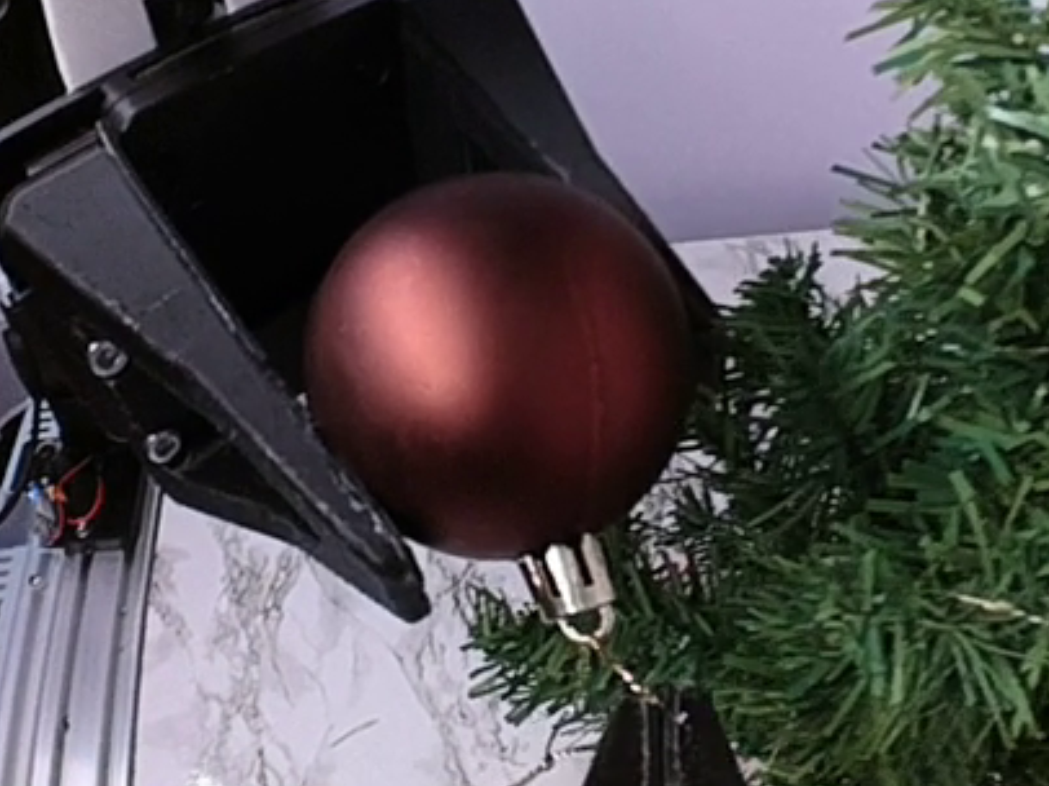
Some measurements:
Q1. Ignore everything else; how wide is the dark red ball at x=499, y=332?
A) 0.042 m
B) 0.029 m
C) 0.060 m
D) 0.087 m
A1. A)

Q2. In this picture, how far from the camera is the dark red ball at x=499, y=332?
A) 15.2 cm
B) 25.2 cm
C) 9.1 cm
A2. C)

